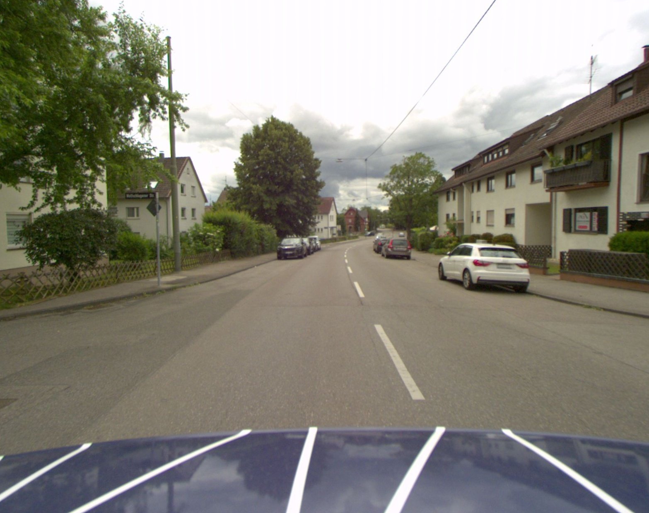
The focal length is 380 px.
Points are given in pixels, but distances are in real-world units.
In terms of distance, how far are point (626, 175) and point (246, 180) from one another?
35418 mm

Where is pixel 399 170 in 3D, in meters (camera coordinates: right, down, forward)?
(10.85, -12.58, 54.66)

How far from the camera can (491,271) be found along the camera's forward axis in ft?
35.5

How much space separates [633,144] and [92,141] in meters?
20.8

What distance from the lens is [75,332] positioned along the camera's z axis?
697cm

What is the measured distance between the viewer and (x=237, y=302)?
9765 millimetres

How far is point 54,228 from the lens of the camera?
396 inches

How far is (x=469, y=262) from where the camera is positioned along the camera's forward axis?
11.2m

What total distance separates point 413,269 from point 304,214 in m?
30.0

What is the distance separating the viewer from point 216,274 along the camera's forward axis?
1601 centimetres

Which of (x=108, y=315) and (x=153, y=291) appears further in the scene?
(x=153, y=291)

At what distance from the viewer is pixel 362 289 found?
921 cm

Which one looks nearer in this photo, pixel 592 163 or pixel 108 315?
pixel 108 315

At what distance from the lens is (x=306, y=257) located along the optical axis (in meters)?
29.5

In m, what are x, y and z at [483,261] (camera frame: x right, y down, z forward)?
(4.56, 0.13, 11.00)

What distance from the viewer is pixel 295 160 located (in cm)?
4312

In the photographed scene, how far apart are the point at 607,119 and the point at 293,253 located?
1808 centimetres

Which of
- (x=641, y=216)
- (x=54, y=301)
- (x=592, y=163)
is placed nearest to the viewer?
(x=54, y=301)

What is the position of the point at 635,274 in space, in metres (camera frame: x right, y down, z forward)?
(8.74, 0.48, 10.91)

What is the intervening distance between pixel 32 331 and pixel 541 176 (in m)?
25.2

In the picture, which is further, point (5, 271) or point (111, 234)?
point (5, 271)

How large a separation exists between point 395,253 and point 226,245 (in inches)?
436

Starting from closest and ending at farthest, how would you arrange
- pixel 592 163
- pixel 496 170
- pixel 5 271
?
pixel 5 271
pixel 592 163
pixel 496 170
